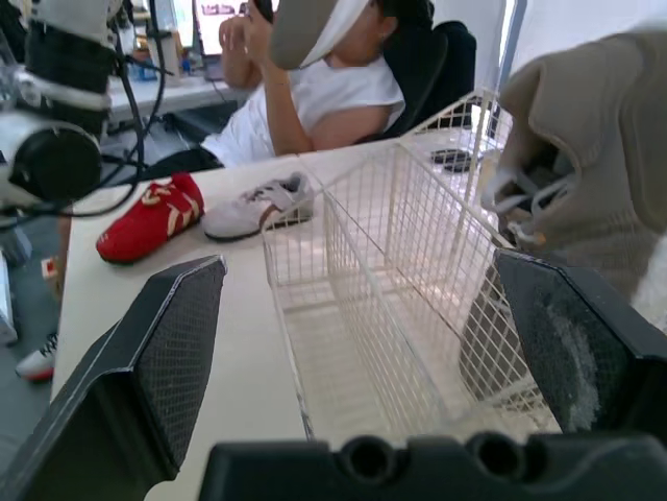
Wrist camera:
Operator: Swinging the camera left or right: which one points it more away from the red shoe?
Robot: right
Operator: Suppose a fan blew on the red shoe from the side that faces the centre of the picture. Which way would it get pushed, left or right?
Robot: left
